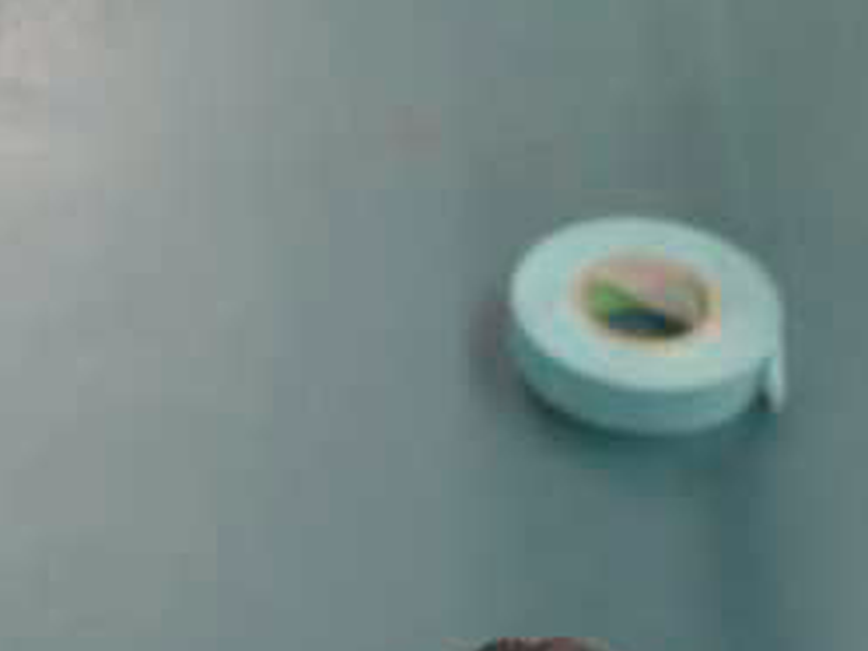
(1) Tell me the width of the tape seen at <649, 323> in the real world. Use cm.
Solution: 5.2cm
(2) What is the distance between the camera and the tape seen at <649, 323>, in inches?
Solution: 17.3in
